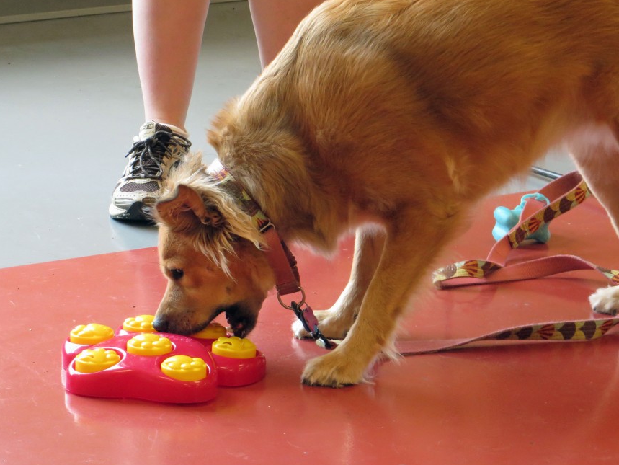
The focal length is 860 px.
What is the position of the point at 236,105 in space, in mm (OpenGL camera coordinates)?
(-189, 329, -2216)

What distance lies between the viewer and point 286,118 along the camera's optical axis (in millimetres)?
2105

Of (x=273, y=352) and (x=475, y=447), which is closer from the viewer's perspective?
(x=475, y=447)

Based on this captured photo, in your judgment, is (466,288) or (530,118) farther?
(466,288)

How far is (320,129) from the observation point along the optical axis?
2066mm

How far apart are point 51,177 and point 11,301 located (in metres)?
1.18

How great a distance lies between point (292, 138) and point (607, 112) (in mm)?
816

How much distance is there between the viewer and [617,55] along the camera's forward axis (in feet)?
7.04

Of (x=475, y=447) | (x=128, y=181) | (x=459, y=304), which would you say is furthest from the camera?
(x=128, y=181)

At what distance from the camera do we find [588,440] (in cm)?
183

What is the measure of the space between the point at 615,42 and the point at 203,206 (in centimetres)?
110

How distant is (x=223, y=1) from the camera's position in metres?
6.78

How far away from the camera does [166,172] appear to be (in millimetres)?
3109

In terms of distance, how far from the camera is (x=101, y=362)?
6.56 feet

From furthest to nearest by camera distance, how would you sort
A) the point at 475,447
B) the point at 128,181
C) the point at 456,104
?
the point at 128,181 > the point at 456,104 > the point at 475,447

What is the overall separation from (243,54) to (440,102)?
3553 mm

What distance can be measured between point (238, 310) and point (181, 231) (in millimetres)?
276

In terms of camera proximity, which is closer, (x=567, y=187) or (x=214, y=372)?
(x=214, y=372)

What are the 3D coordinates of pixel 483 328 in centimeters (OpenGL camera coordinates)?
(48, -27, -240)

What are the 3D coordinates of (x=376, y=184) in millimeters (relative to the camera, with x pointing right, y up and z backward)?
(162, 115, -2080)

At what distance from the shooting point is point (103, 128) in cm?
416

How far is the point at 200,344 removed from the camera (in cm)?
211

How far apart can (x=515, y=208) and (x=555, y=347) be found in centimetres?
96
